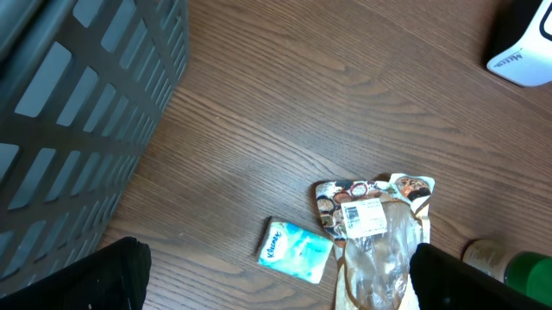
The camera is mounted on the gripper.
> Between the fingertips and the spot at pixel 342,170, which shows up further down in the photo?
The fingertips.
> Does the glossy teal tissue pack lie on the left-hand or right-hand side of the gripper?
Right.
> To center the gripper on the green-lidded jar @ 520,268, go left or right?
Right.
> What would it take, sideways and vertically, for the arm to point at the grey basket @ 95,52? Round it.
Left 8 centimeters / up 6 centimeters.
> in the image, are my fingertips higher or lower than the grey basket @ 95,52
Lower.
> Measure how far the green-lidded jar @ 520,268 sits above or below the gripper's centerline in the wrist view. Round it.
Down 17 centimeters.
